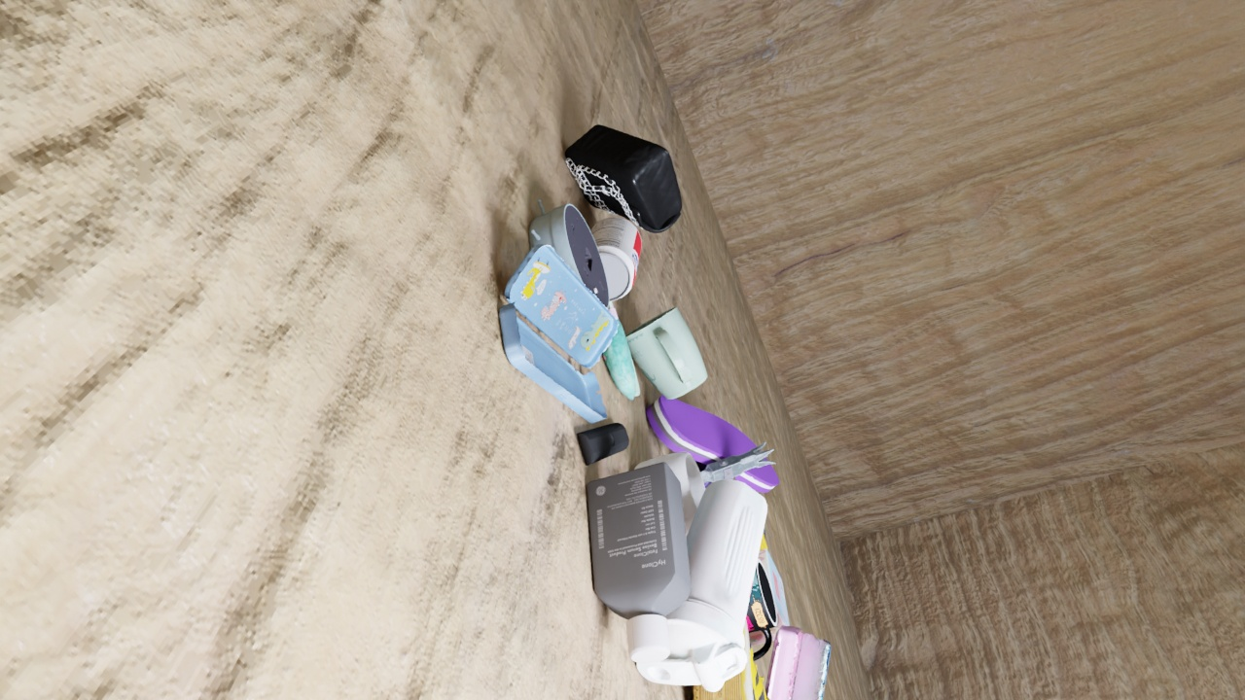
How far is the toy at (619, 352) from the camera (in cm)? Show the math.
Opposite edges: (614, 315), (638, 396)
Real size across the line of sight ≈ 10.2 cm
Apparent size = √((638 - 614)² + (396 - 315)²) = 84 px
Focal length ≈ 890 px
Distance from the camera = focal length × real size / apparent size = 890 × 10.2 / 84 = 108.1 cm
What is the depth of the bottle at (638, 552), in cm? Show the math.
Opposite edges: (652, 464), (663, 623)
Real size across the line of sight ≈ 14.7 cm
Apparent size = √((663 - 652)² + (623 - 464)²) = 159 px
Distance from the camera = focal length × real size / apparent size = 890 × 14.7 / 159 = 82.3 cm
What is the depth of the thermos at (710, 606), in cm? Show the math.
Opposite edges: (716, 481), (688, 685)
Real size across the line of sight ≈ 20.7 cm
Apparent size = √((716 - 688)² + (685 - 481)²) = 206 px
Distance from the camera = focal length × real size / apparent size = 890 × 20.7 / 206 = 89.4 cm
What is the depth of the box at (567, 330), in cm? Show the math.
Opposite edges: (504, 294), (605, 409)
Real size across the line of sight ≈ 14.9 cm
Apparent size = √((605 - 504)² + (409 - 294)²) = 153 px
Distance from the camera = focal length × real size / apparent size = 890 × 14.9 / 153 = 86.7 cm
